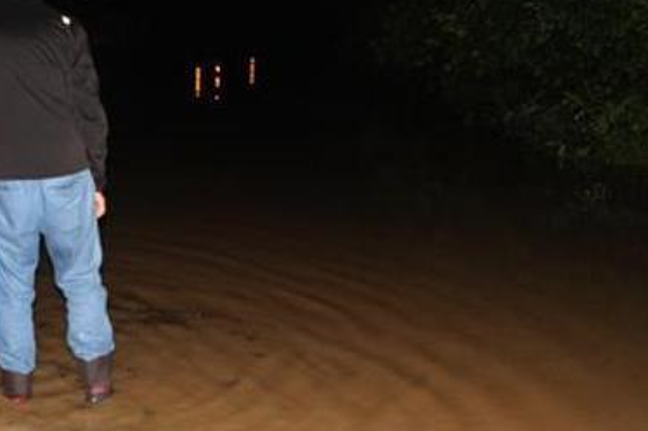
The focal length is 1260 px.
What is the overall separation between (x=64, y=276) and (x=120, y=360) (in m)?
0.82

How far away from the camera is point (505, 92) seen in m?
15.3

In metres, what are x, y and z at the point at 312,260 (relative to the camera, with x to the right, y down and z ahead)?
(-0.07, 0.28, 7.89)

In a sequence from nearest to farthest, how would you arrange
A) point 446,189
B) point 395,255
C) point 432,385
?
point 432,385, point 395,255, point 446,189

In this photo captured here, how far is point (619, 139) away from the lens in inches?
451

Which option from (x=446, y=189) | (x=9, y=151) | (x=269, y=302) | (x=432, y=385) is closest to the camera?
(x=9, y=151)

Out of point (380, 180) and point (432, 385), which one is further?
point (380, 180)

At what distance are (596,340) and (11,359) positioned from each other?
2.97m

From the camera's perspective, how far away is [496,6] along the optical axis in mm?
14424

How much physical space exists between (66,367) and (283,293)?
5.93 ft

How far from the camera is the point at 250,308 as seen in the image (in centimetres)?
669

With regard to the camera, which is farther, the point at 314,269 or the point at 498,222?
the point at 498,222

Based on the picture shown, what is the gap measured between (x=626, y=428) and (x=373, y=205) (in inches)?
190

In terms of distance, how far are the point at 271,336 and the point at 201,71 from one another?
17.0 metres

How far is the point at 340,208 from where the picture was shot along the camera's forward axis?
31.9 feet

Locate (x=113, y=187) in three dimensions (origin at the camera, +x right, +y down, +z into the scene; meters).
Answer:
(-1.71, -0.23, 10.17)

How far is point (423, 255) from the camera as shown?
320 inches

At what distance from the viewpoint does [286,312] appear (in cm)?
666

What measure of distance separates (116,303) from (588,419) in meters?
2.58

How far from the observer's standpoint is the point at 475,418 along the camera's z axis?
5239 millimetres

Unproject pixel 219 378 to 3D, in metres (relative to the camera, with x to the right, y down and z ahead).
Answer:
(-0.46, 0.72, 5.53)

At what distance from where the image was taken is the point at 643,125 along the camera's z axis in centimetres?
1096

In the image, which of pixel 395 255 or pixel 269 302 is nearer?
pixel 269 302
